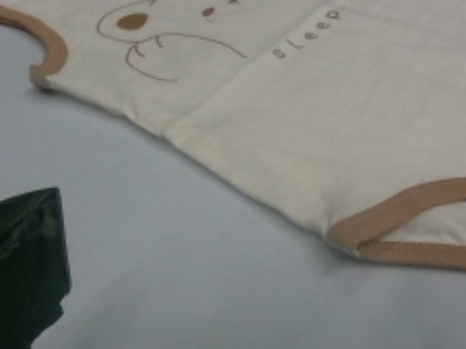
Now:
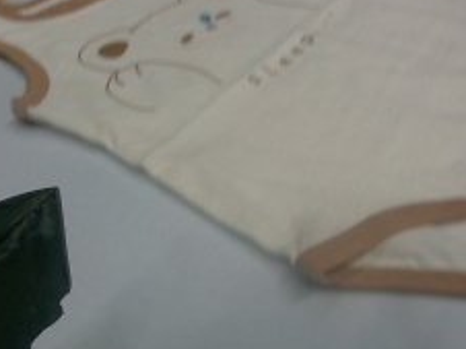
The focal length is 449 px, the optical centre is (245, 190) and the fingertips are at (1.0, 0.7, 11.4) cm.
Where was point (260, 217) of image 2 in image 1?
[288, 190]
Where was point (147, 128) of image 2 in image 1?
[169, 99]
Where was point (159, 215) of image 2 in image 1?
[182, 186]
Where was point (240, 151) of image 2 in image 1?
[265, 124]
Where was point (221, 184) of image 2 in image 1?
[247, 156]
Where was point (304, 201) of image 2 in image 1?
[333, 174]
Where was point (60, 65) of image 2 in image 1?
[79, 35]
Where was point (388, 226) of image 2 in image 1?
[422, 201]
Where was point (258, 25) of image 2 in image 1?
[282, 0]
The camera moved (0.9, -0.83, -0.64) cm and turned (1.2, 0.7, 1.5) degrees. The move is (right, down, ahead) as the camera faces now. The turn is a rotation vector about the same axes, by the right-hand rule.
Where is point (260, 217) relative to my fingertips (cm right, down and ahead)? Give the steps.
Same point in image 1: (288, 190)
Lens distortion: small
Without the rotation = (288, 190) rotated by (-1.2, -0.7, -1.5) degrees = (283, 198)
Shift in x = 283 − 260 = 23 px
Pixels from centre = 283 − 245 = 38 px
Depth = (focal length × move right − pixels from centre × move ahead) / shift = (449 × 0.9 − 38 × (-0.64)) / 23 = (404.1 − (-24.32)) / 23 = 428.42 / 23 = 18.6 cm
Right of the camera = (x − centre x) × depth / focal length = (260 − 245) × 18.6 / 449 = 0.6 cm
Down from the camera = (y − centre y) × depth / focal length = (217 − 190) × 18.6 / 449 = 1.1 cm
Offset = (right, down, depth) − fingertips = (0.6, 1.1, 18.6) − (1.0, 0.7, 11.4) = (-0.4, 0.4, 7.2) cm
Is that point where the fingertips would close? no
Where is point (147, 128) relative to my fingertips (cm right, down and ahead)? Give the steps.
Same point in image 1: (169, 99)
Lens distortion: small
Without the rotation = (169, 99) rotated by (-1.2, -0.7, -1.5) degrees = (161, 111)
Shift in y = 111 − 128 = -17 px
Pixels from centre = 111 − 190 = -79 px
Depth = (focal length × move down − pixels from centre × move ahead) / shift = (449 × (-0.83) − (-79) × (-0.64)) / (-17) = (-372.67 − 50.56) / (-17) = -423.23 / (-17) = 24.9 cm
Right of the camera = (x − centre x) × depth / focal length = (147 − 245) × 24.9 / 449 = -5.4 cm
Down from the camera = (y − centre y) × depth / focal length = (128 − 190) × 24.9 / 449 = -3.4 cm
Offset = (right, down, depth) − fingertips = (-5.4, -3.4, 24.9) − (1.0, 0.7, 11.4) = (-6.4, -4.1, 13.5) cm
Is that point where the fingertips would close? no
